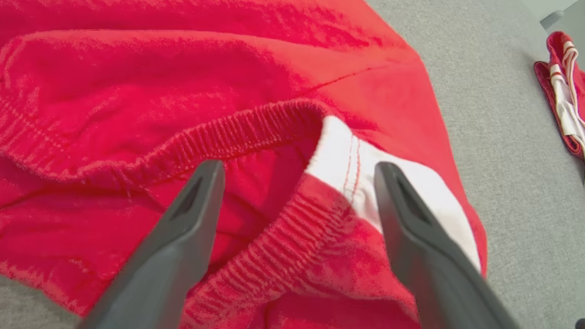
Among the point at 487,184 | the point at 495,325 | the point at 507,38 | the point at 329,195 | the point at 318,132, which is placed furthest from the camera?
the point at 507,38

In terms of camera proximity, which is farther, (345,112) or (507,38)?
(507,38)

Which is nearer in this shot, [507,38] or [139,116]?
[139,116]

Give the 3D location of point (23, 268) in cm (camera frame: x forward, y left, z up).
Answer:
(12.7, 9.4, -3.6)

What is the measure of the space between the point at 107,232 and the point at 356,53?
0.13 meters

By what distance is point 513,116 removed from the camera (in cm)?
36.3

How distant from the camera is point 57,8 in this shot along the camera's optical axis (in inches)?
5.30

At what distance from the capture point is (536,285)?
284mm

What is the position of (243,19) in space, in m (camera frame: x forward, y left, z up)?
(0.158, 0.021, 0.062)

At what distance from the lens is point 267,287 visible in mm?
114

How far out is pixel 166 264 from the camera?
75mm

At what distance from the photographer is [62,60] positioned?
0.13 m

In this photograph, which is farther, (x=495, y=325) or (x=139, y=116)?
(x=139, y=116)

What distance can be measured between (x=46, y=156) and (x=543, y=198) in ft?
1.22

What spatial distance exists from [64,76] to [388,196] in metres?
0.12

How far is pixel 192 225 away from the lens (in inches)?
3.29

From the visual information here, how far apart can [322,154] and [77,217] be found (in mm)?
97

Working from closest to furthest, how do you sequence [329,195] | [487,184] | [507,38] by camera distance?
[329,195] < [487,184] < [507,38]

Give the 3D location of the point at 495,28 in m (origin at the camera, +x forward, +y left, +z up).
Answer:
(0.446, -0.242, 0.163)

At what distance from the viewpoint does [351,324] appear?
0.15 m

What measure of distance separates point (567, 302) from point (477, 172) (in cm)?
13.1

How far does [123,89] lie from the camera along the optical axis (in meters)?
0.14
